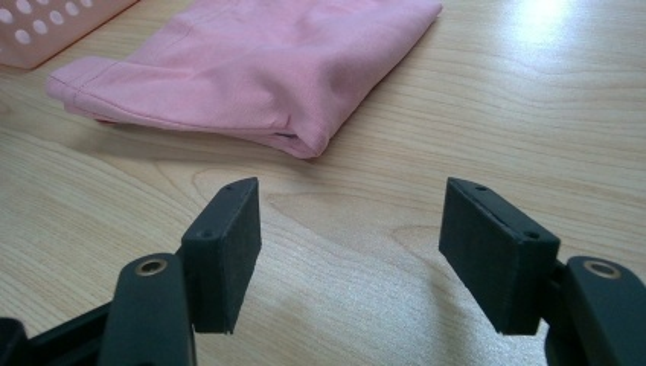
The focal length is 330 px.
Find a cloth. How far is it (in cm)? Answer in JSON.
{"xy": [259, 61], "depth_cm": 14.9}
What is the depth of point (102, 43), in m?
0.277
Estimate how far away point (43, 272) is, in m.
0.140
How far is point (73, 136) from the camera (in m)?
0.199
